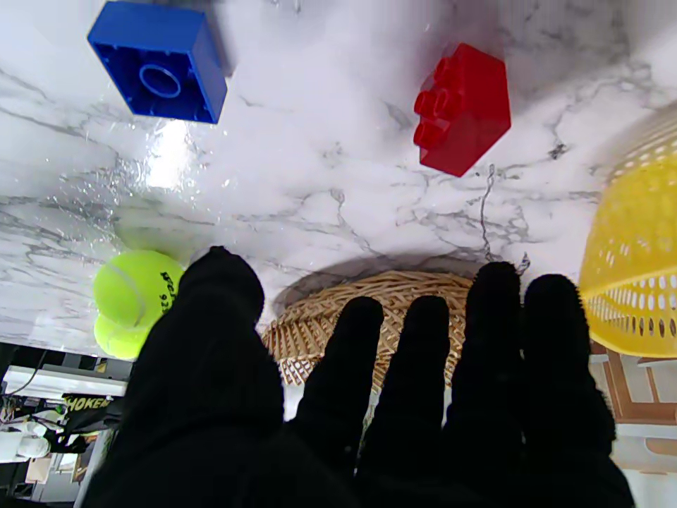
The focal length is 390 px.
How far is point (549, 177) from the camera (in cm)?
20.1
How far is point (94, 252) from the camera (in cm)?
32.1
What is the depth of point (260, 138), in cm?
18.6
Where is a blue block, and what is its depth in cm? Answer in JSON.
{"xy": [151, 41], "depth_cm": 11.8}
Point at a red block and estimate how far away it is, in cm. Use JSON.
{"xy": [461, 106], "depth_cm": 12.6}
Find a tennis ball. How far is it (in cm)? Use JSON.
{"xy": [135, 283], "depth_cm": 28.0}
